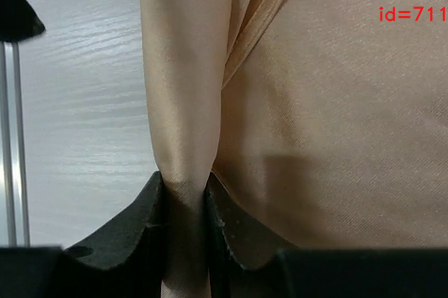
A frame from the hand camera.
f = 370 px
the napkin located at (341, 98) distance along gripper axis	0.7 centimeters
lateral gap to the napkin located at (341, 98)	right: 5.2 centimeters
